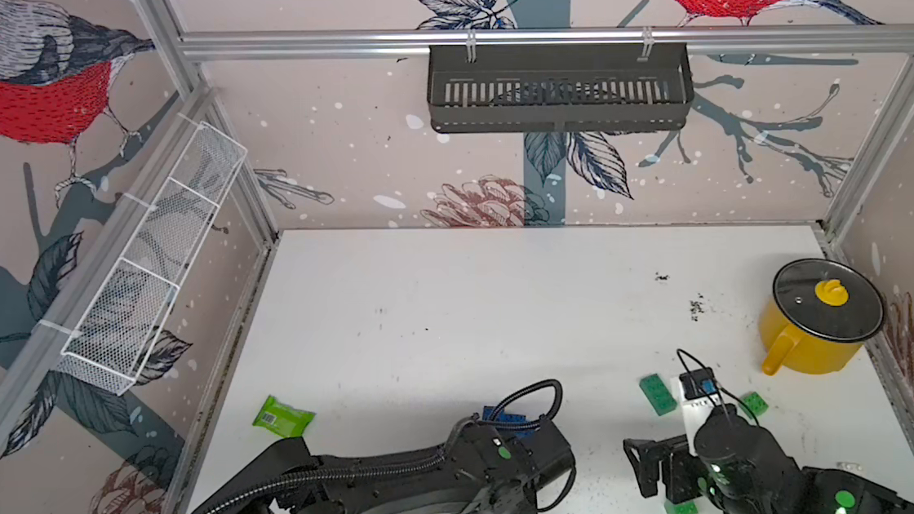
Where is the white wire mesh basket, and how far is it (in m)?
(119, 329), 0.812 m
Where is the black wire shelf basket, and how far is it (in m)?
(474, 88), 0.954 m
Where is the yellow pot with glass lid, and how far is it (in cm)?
(819, 313), 95.8 cm
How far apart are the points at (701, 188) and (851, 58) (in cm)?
33.8
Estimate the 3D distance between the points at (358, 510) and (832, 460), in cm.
77.2
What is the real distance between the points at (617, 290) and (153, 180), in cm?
79.0
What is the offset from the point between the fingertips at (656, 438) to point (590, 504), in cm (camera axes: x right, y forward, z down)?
-7.2, 10.8, 12.6
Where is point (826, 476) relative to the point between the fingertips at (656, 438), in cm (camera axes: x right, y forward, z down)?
11.8, -19.6, -1.7
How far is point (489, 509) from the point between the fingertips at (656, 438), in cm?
26.3
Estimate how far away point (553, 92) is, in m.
1.063
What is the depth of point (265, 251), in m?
1.263
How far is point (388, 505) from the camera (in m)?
0.497
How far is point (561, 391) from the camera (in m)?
0.757
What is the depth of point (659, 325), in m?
1.087
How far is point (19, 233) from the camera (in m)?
0.695
